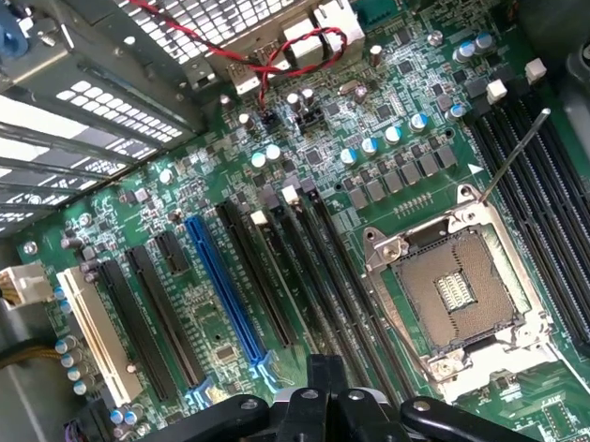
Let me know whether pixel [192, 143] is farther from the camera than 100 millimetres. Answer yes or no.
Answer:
Yes.
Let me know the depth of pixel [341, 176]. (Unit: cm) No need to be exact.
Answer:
Around 21 centimetres.
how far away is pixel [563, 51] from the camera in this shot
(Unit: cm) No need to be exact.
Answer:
Around 18 centimetres.
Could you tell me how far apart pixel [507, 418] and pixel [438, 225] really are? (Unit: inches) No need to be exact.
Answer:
Around 5 inches.
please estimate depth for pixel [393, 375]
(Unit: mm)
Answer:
Around 206 millimetres.
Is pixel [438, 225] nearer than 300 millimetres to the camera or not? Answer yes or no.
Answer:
Yes.
